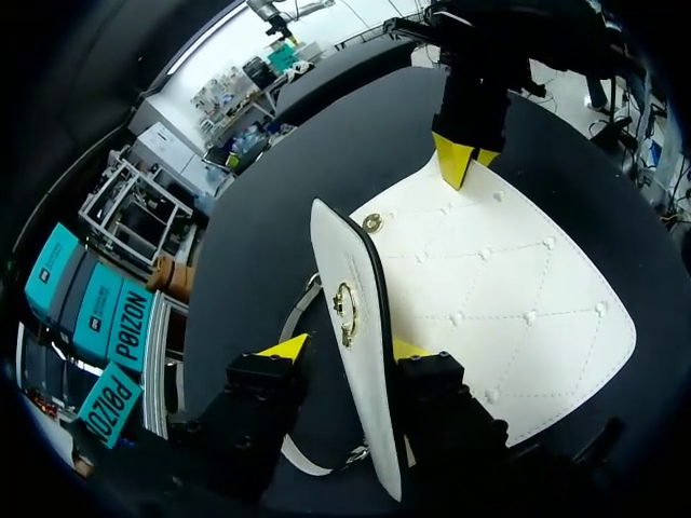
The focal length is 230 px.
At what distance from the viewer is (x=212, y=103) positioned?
343.8 centimetres

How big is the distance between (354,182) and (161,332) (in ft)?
2.821

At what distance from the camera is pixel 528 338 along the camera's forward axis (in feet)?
0.260

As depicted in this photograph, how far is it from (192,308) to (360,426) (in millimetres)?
391

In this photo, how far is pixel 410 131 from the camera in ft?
0.889

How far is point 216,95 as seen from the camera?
334.2 centimetres

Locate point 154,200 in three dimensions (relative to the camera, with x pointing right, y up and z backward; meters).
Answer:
(-2.794, 0.832, -2.412)

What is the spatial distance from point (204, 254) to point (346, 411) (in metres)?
0.461

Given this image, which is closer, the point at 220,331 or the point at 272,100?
the point at 220,331

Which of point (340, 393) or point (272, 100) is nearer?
point (340, 393)

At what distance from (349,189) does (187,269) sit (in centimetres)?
91.7

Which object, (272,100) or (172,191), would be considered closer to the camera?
(172,191)

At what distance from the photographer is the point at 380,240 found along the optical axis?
167 millimetres

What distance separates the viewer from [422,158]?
0.770 ft

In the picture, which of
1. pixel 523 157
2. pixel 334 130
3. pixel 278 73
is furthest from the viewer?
pixel 278 73

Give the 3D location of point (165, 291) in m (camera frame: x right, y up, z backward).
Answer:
(-0.751, -0.147, -0.731)

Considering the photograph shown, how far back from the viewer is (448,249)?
0.431 feet

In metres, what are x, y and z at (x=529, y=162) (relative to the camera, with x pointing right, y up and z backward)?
(0.184, 0.094, -0.157)

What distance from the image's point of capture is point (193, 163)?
132.47 inches

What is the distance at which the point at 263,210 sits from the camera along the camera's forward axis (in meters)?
0.373

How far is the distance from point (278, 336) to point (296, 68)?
6.693 feet

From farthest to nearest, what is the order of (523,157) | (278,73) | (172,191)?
(278,73)
(172,191)
(523,157)

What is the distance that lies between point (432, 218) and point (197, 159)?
4838 mm
